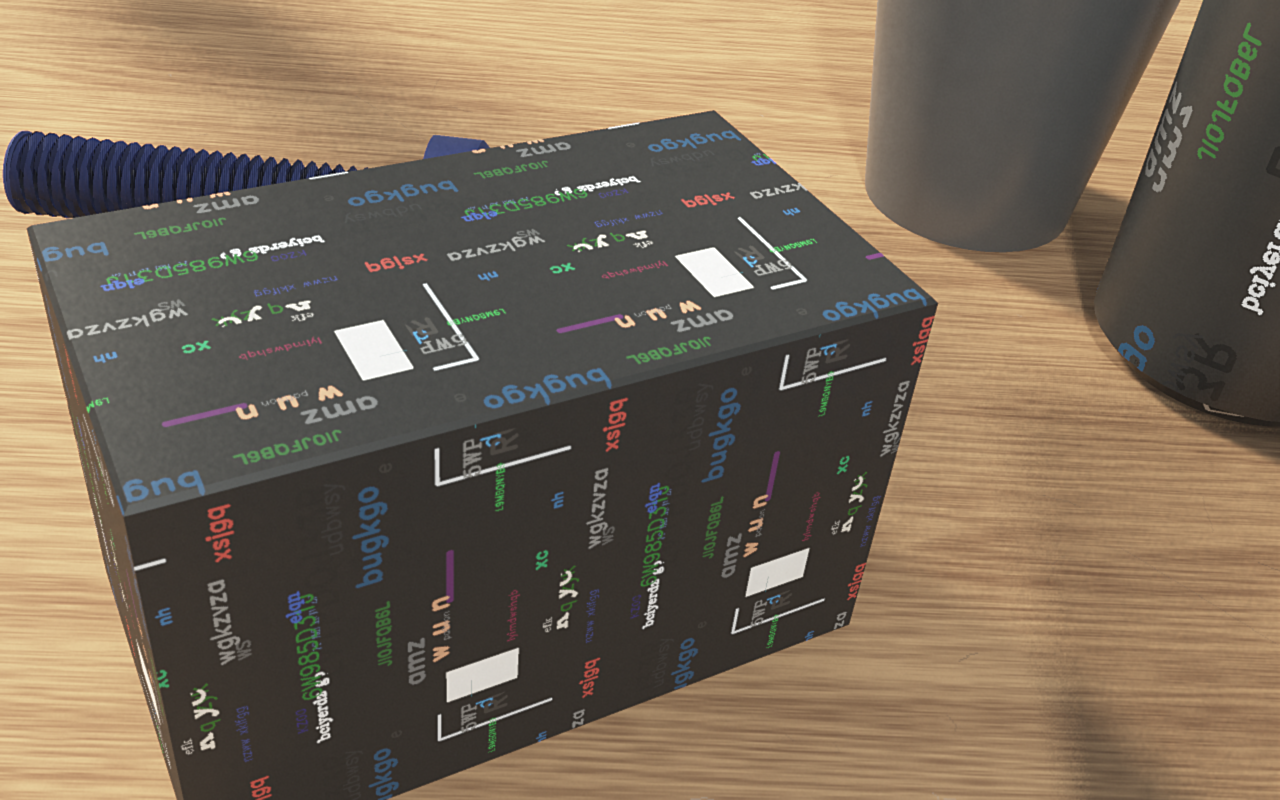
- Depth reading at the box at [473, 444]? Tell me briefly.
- Estimated at 17.2 cm.
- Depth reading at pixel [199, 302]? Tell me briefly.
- Estimated at 18.4 cm.
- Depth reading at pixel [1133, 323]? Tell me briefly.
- Estimated at 30.9 cm.
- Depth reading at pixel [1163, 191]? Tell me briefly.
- Estimated at 29.5 cm.
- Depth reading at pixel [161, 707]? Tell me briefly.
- Estimated at 17.9 cm.
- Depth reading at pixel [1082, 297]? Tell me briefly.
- Estimated at 34.5 cm.
